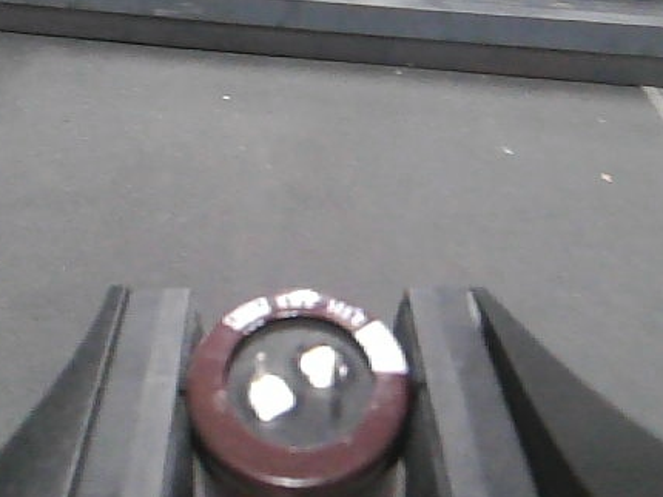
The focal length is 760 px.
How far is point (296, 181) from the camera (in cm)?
69.7
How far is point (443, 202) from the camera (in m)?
0.681
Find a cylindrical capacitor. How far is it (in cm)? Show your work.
Position in the image: (299, 385)
Edge pixels: (190, 410), (406, 410)
Size in pixels = 406 - 190 = 216 px
Actual size: about 2.6 cm
Distance from the camera = focal length * actual size / size in pixels = 760 * 2.6 / 216 = 9.1 cm
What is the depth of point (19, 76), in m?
0.841
